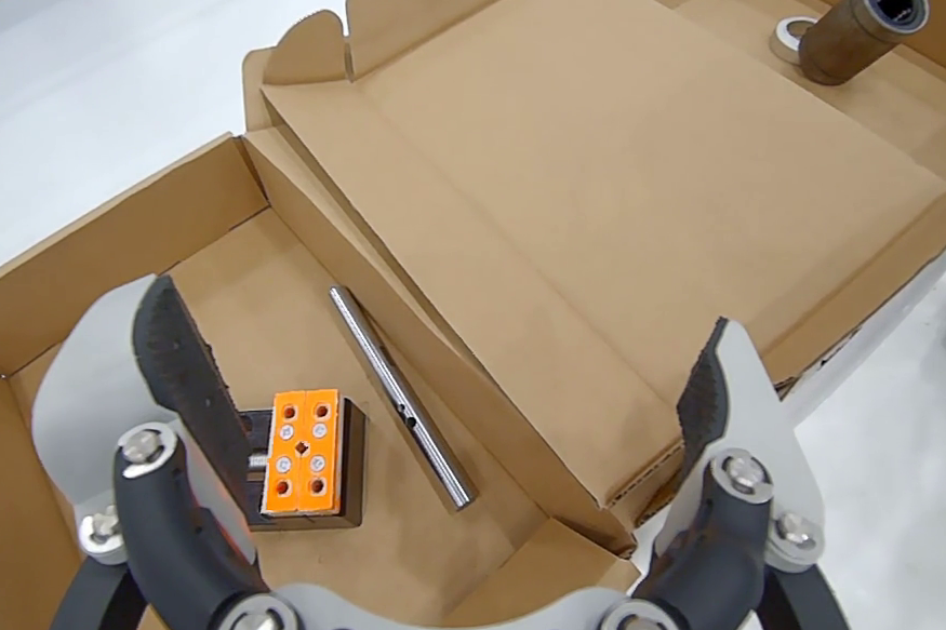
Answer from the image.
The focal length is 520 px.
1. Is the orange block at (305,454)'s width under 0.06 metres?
yes
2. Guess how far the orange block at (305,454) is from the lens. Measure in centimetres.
23.7 centimetres
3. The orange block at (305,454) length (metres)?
0.056 metres
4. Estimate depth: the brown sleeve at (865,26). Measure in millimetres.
340 millimetres
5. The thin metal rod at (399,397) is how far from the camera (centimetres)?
28.7 centimetres
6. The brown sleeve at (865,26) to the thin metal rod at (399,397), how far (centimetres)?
40.1 centimetres
